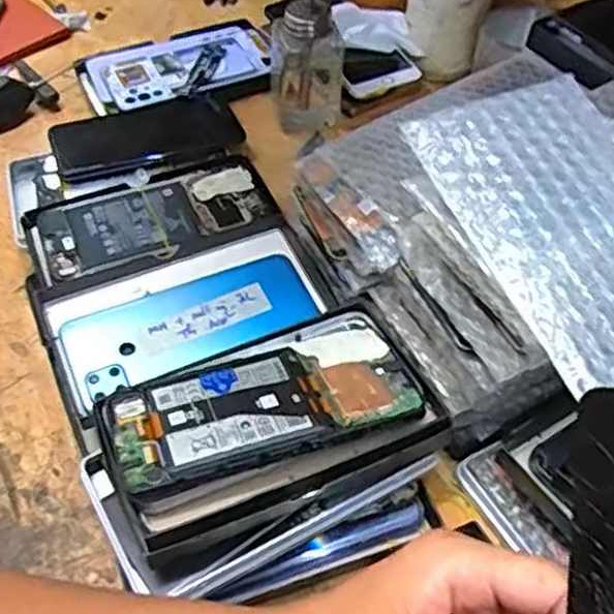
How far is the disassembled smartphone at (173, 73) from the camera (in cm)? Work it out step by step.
Edge pixels: (84, 93), (270, 52)
Real span parallel to the image plane ≈ 17.7 cm
Apparent span = √((270 - 84)² + (93 - 52)²) = 190 px
Focal length ≈ 730 px
Distance from the camera = focal length × real span / apparent span = 730 × 17.7 / 190 = 68.0 cm
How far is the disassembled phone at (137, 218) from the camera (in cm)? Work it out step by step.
Edge pixels: (30, 256), (268, 190)
Real span parallel to the image plane ≈ 18.2 cm
Apparent span = √((268 - 30)² + (256 - 190)²) = 247 px
Distance from the camera = focal length × real span / apparent span = 730 × 18.2 / 247 = 53.8 cm
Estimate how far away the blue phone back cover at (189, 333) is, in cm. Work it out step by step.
Edge pixels: (58, 371), (299, 264)
Real span parallel to the image plane ≈ 17.4 cm
Apparent span = √((299 - 58)² + (371 - 264)²) = 264 px
Distance from the camera = focal length × real span / apparent span = 730 × 17.4 / 264 = 48.1 cm
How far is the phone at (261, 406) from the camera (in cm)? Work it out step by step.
Edge pixels: (104, 452), (402, 358)
Real span parallel to the image plane ≈ 16.9 cm
Apparent span = √((402 - 104)² + (452 - 358)²) = 312 px
Distance from the camera = focal length × real span / apparent span = 730 × 16.9 / 312 = 39.5 cm
